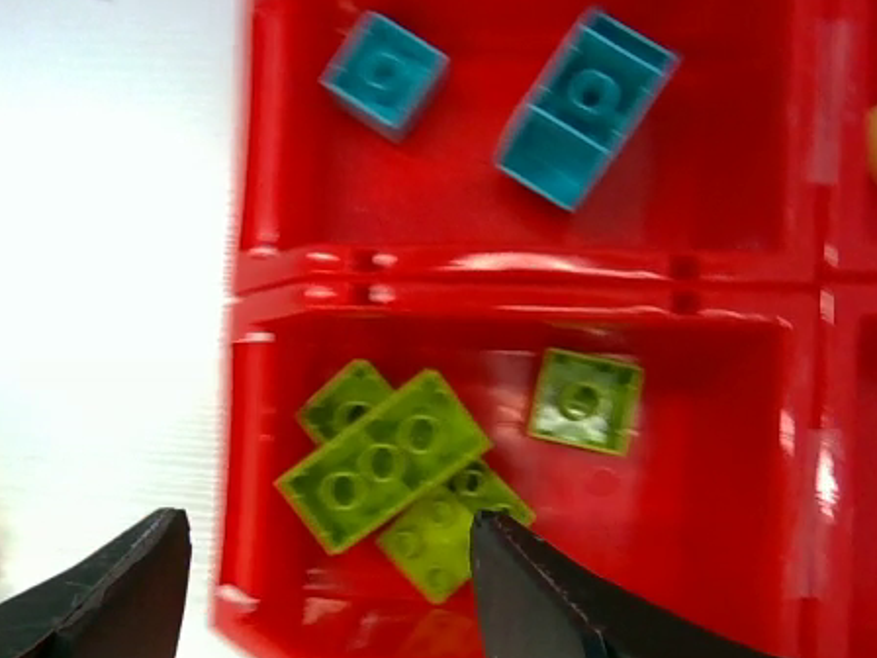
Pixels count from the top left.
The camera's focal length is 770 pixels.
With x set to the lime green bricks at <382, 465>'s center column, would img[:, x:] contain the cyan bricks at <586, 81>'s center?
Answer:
yes
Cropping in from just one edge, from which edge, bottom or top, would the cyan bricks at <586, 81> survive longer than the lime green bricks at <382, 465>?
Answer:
bottom
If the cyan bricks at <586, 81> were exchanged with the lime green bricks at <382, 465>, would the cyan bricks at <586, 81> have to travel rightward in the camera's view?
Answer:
no
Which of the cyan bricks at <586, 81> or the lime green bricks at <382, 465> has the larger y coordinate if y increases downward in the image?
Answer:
the lime green bricks
